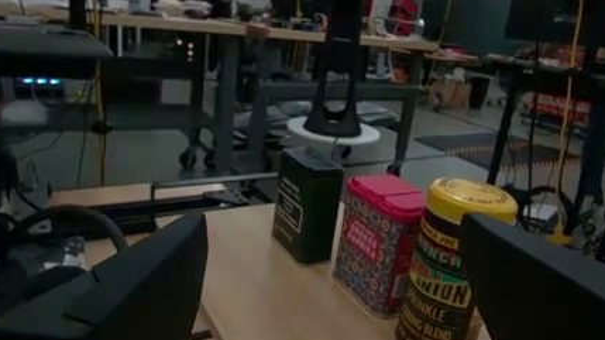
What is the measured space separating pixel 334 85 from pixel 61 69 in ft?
3.713

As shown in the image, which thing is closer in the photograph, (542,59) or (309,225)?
(309,225)

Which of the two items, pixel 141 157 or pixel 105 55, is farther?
pixel 141 157

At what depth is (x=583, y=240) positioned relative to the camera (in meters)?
2.362

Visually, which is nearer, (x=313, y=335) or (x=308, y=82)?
(x=313, y=335)

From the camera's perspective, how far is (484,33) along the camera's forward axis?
4.856m

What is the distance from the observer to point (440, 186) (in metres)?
0.266

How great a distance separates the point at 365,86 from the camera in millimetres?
2783

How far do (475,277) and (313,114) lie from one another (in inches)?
71.66

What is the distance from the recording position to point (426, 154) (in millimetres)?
3863

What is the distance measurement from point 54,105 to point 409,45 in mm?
2151

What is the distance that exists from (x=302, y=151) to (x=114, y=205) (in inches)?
17.81

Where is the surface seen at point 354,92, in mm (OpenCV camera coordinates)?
(214, -322, 1888)

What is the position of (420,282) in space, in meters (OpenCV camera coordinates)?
(0.070, 0.066, 0.274)

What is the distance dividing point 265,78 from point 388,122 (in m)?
1.031

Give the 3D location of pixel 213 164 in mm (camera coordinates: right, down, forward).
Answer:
(-565, -38, 2890)

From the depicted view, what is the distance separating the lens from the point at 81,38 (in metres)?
1.082

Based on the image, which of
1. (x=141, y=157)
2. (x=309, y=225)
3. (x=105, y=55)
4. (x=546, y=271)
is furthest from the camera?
(x=141, y=157)

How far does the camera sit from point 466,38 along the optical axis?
5.008 metres

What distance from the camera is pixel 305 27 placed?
2.569 metres

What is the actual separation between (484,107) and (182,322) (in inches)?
239.88

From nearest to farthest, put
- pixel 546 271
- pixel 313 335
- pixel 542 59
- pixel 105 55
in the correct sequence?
1. pixel 546 271
2. pixel 313 335
3. pixel 105 55
4. pixel 542 59

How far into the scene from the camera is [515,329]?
0.086 meters
